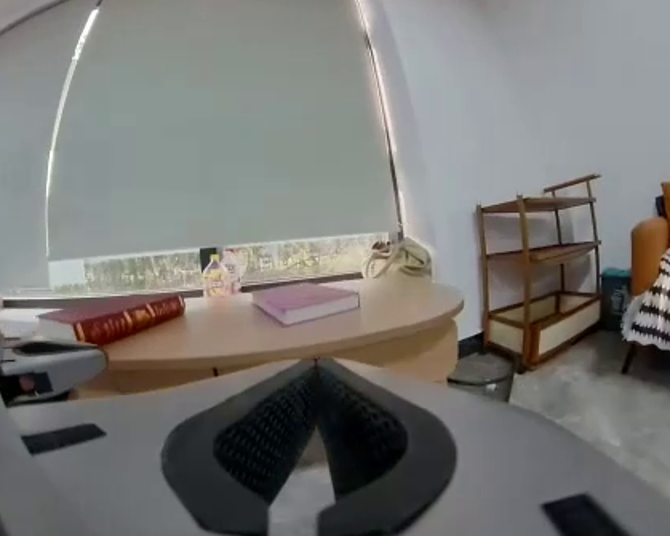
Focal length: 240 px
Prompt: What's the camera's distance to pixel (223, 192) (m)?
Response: Roughly 0.925 m from the viewpoint.

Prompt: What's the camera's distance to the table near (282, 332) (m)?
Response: Roughly 0.371 m from the viewpoint.

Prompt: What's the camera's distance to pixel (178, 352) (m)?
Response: Roughly 0.289 m from the viewpoint.

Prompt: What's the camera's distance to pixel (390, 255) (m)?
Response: Roughly 0.942 m from the viewpoint.

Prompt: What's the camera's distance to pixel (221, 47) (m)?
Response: Roughly 0.850 m from the viewpoint.

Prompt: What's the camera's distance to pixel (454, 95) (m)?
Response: Roughly 0.989 m from the viewpoint.

